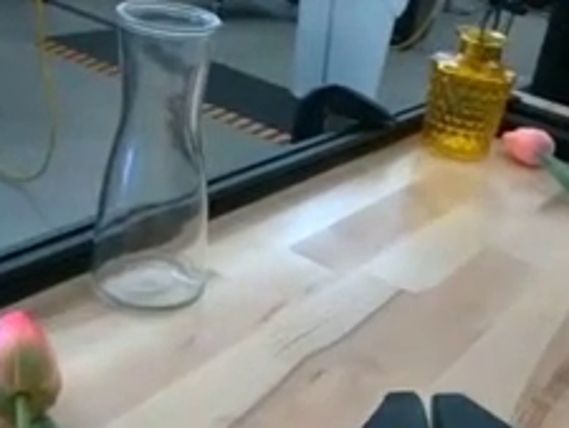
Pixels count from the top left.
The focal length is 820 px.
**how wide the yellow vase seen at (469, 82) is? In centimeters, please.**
About 6.3 cm

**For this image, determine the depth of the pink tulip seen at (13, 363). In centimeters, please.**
About 31.5 cm

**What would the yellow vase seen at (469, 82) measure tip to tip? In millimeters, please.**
About 107 mm

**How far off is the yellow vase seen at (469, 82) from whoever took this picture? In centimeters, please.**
About 66.6 cm

